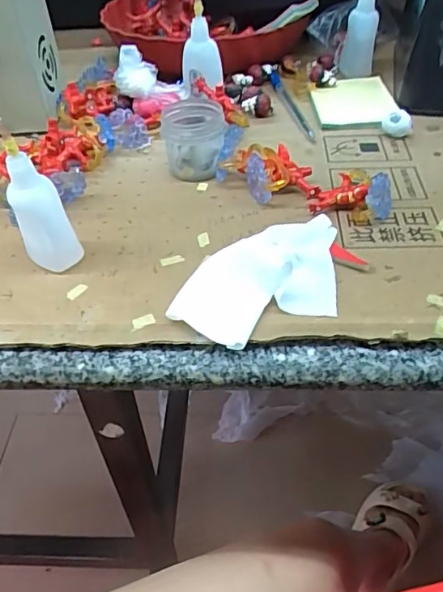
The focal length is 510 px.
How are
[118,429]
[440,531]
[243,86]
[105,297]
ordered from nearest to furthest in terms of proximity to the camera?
[105,297] → [118,429] → [243,86] → [440,531]

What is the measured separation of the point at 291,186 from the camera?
414 millimetres

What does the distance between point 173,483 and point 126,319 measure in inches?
26.80

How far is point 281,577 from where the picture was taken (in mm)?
415

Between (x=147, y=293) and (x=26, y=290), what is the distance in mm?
86

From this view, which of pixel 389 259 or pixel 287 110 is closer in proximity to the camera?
pixel 389 259

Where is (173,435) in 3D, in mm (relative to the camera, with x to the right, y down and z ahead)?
(-89, 259, 929)

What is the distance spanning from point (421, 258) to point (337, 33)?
0.39m

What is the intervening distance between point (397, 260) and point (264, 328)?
0.358 feet

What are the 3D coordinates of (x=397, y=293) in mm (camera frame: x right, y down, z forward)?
(110, -1, 324)

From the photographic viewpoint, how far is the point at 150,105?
519 mm

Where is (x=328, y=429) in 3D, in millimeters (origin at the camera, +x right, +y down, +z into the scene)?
(231, 289, 1096)

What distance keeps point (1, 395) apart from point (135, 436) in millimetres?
802

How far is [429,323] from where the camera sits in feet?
1.00

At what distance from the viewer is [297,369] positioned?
298 millimetres

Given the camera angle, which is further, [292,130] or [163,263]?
[292,130]

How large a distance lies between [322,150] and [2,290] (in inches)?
11.78

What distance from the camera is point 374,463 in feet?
3.39

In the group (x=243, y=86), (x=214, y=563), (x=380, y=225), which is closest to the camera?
(x=380, y=225)

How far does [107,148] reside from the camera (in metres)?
0.49

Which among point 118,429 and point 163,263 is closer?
point 163,263

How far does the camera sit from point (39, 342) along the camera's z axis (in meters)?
0.31

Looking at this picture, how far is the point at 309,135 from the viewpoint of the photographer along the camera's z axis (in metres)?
0.49
